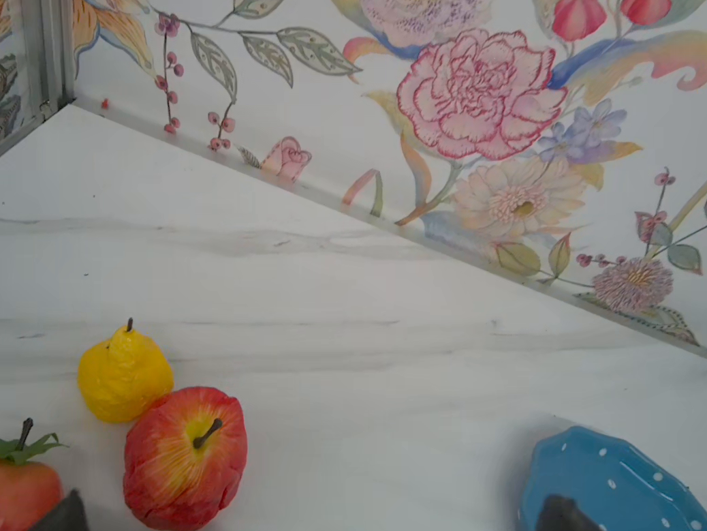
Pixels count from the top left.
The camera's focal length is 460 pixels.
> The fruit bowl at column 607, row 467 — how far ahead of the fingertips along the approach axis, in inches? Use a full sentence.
Measured along the approach axis, the fingertips are short of the fruit bowl at column 607, row 467 by 8.1 inches.
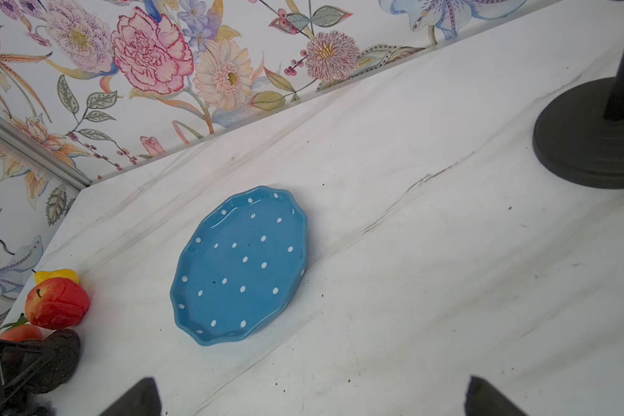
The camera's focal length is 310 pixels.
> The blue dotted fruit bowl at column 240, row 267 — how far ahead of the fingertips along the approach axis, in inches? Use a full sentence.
Measured along the approach axis, the fingertips are short of the blue dotted fruit bowl at column 240, row 267 by 10.2 inches.
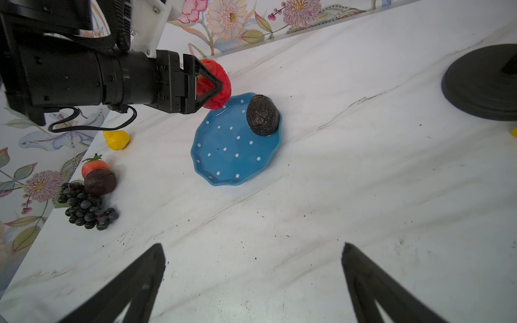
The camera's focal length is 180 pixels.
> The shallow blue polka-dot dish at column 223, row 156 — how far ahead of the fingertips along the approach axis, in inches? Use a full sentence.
Measured along the approach axis, the fingertips are short of the shallow blue polka-dot dish at column 223, row 156 by 10.1 inches.
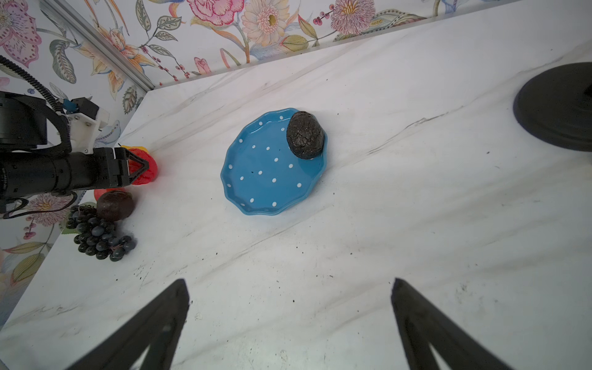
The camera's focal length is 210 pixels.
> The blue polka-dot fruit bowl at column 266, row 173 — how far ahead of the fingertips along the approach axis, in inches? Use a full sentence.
Measured along the approach axis, the fingertips are short of the blue polka-dot fruit bowl at column 266, row 173 by 10.3 inches.
